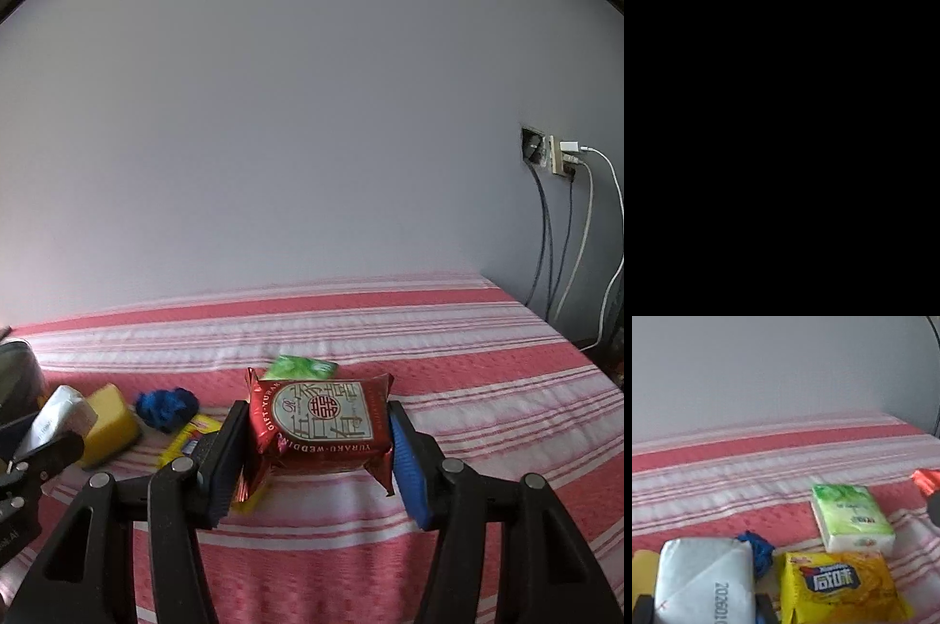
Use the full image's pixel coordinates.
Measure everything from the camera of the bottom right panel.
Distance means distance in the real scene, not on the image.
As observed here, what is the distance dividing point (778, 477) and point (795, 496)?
0.04 metres

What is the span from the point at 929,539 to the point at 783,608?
0.15m

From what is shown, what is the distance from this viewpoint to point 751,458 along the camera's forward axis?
378mm

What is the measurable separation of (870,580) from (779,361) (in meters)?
0.38

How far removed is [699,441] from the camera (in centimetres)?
41.5

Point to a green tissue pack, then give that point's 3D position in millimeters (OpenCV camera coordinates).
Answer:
(851, 518), at (47, 33, 235)

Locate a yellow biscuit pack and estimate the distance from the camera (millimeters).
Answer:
[840, 589], 182 millimeters

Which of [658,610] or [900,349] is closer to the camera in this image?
[658,610]

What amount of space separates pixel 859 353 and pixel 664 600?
1.830 feet

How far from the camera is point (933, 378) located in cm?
69.9

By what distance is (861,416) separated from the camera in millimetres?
581

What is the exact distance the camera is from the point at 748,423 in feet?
1.61

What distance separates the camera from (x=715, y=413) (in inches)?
18.22

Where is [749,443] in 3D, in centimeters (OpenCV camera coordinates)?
(-4.5, -3.4, 41.9)

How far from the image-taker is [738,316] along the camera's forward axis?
423 millimetres

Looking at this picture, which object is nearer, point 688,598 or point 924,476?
point 688,598

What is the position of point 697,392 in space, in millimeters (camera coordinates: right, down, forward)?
(-116, -108, 436)

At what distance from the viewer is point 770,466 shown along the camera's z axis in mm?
361

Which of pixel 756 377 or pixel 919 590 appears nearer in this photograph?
pixel 919 590
